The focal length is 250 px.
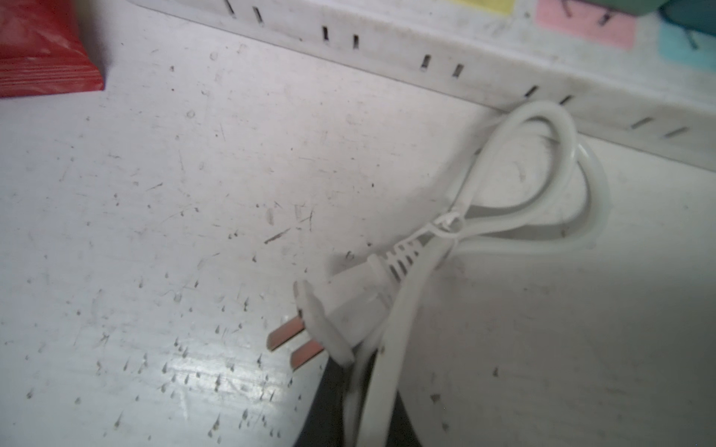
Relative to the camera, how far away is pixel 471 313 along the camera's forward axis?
0.10 meters

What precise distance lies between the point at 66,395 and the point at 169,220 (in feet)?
0.23

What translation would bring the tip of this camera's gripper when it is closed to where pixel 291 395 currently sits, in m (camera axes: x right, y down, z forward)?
(-0.024, 0.013, 0.002)

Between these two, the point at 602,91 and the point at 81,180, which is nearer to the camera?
the point at 602,91

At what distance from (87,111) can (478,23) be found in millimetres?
170

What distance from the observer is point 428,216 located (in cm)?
10.7

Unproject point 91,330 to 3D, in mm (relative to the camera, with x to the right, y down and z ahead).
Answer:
(-106, 42, 100)

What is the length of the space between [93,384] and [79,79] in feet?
0.40

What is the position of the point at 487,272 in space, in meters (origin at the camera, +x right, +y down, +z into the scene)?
(0.053, 0.020, 0.103)

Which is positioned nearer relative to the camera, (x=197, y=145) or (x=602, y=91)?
(x=602, y=91)

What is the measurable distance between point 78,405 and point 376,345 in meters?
0.12

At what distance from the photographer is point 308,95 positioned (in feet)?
0.38

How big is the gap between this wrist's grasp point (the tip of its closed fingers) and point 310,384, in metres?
0.02

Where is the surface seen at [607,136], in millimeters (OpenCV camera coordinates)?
(108, -34, 108)

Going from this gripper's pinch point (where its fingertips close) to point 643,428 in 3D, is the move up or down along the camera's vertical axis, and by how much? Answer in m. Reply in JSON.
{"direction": "down", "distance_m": 0.023}

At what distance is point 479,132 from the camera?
0.370 ft

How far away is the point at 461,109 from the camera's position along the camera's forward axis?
0.375 feet

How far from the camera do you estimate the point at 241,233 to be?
106 mm

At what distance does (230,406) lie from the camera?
95 millimetres

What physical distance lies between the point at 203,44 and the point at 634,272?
21.3 cm

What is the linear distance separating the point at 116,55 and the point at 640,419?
26.5 centimetres

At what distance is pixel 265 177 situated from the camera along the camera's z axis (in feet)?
0.36

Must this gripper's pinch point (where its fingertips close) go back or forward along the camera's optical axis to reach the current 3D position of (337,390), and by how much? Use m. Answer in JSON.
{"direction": "back", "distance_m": 0.022}

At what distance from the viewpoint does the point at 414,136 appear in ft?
0.37
